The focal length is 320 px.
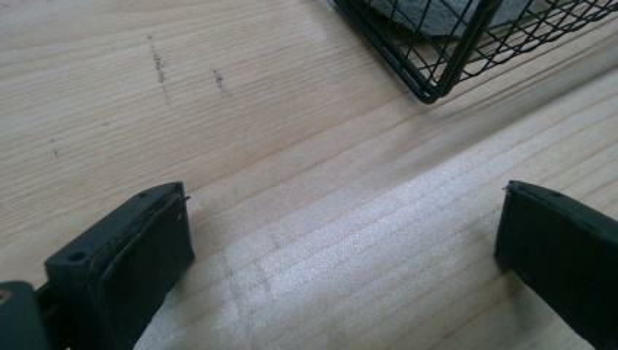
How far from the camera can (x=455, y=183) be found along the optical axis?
10.8cm

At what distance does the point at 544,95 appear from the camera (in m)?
0.12

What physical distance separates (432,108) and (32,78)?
161 millimetres

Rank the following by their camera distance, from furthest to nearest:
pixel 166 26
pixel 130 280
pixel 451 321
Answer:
1. pixel 166 26
2. pixel 451 321
3. pixel 130 280

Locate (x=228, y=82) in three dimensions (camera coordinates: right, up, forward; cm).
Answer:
(-3.2, 3.7, 12.7)

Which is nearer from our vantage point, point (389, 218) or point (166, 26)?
point (389, 218)

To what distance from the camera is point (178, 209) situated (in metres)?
0.08

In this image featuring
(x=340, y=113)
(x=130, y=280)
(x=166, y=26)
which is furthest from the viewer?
(x=166, y=26)

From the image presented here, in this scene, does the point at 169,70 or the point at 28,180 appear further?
the point at 169,70

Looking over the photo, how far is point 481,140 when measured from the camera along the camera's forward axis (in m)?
0.12

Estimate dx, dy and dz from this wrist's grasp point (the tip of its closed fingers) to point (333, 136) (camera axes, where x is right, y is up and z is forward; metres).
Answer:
(-0.001, 0.021, 0.003)

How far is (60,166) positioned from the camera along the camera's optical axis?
4.31 inches

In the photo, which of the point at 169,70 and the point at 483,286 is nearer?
the point at 483,286

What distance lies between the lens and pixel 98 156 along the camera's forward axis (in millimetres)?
111

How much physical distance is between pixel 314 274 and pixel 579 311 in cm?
6.2

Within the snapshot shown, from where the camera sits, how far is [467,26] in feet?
0.29

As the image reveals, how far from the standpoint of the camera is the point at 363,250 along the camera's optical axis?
0.320 feet

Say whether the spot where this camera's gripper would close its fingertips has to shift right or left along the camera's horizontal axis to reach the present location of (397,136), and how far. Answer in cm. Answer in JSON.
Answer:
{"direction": "right", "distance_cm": 2.2}

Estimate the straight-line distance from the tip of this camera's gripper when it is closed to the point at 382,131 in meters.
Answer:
0.03

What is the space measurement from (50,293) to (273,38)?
120 mm

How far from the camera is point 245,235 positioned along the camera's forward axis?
0.326 feet

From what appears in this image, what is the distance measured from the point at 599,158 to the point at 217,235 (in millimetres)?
135

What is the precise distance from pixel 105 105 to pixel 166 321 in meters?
0.09

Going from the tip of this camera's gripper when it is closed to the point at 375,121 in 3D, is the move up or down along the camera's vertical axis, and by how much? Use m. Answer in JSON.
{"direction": "up", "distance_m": 0.027}

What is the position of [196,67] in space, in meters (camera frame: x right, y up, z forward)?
(-0.046, 0.044, 0.131)

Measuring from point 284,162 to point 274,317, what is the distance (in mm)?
50

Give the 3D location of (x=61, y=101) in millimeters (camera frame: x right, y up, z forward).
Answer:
(-96, 29, 122)
